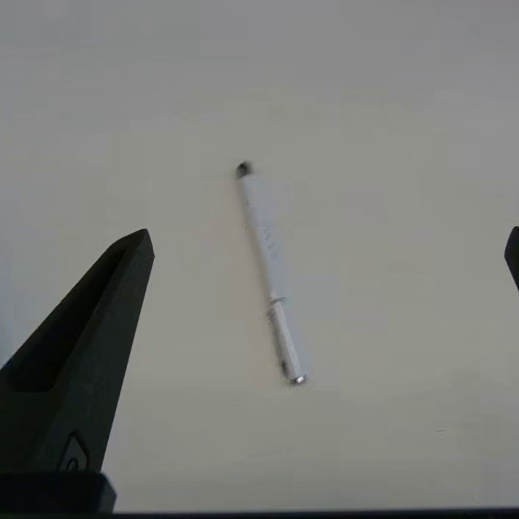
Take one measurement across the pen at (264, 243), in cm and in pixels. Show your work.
Actual size ≈ 14.4 cm
Endpoints: (246, 162), (296, 384)
Apparent size = √((296 - 246)² + (384 - 162)²) = 228 px
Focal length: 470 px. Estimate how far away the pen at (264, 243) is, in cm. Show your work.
Distance = focal length · actual size / apparent size = 470 · 14.4 / 228 = 29.7 cm
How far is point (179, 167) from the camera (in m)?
0.306
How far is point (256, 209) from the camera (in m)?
0.301
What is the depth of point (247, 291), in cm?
28.3
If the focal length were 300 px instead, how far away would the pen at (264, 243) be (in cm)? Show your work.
Distance = focal length · actual size / apparent size = 300 · 14.4 / 228 = 18.9 cm
